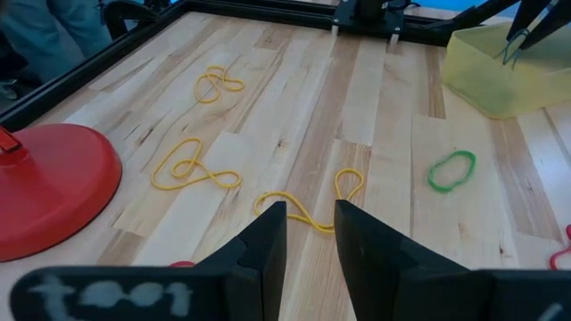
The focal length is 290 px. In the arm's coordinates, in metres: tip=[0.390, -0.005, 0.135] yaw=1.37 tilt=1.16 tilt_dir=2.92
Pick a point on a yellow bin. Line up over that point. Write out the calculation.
Yellow bin: at (510, 89)
Going straight down, the gripper lands: below the picture
Error right in the picture ~ 0.266 m
Error up in the picture ~ 0.248 m
Picture right, in the arm's axes = (cos(yaw), sin(yaw)) = (cos(1.37), sin(1.37)) = (0.199, 0.980)
Picture up, in the arm's axes = (-sin(yaw), cos(yaw)) = (-0.980, 0.199)
Move = error right * picture right + error up * picture up = 0.266 * (0.199, 0.980) + 0.248 * (-0.980, 0.199) = (-0.190, 0.310) m
Target = tip + move = (0.390, -0.005) + (-0.190, 0.310) = (0.200, 0.305) m
Length of the move = sqrt((-0.190)**2 + 0.310**2) = 0.364 m
Lined up before the move (within 0.02 m)? 0.364 >= 0.02, so no
